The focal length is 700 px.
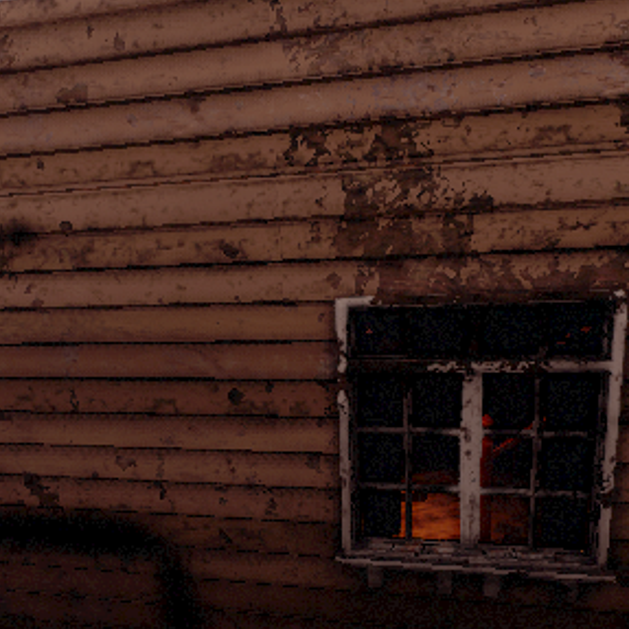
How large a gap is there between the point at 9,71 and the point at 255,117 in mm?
1432

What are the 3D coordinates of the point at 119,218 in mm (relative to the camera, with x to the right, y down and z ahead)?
(-1095, -499, 4006)

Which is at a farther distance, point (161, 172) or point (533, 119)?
point (161, 172)

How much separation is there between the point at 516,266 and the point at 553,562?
62.4 inches

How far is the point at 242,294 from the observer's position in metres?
3.91

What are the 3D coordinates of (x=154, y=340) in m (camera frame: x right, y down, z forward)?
(-0.93, 0.18, 4.05)

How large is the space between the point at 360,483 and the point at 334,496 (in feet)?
0.56

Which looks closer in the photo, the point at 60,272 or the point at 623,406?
the point at 623,406

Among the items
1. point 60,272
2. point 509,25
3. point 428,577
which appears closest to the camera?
point 509,25

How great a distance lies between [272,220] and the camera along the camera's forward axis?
3829mm

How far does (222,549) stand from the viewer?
4119 mm

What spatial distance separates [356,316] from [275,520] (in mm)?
1297

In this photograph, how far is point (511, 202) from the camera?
3554mm

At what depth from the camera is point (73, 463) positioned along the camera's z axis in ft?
14.0

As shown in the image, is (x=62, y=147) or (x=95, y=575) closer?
(x=62, y=147)

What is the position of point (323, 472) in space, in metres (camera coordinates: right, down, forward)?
(0.05, 0.93, 3.92)

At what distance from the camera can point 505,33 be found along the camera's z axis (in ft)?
11.5

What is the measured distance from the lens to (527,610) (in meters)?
3.77

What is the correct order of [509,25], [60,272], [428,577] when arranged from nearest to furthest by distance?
[509,25] < [428,577] < [60,272]

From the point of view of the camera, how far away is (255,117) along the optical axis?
3.79m

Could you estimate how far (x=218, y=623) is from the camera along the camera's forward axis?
165 inches

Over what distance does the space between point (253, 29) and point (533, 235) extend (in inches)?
67.4

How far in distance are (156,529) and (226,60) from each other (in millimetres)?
2694
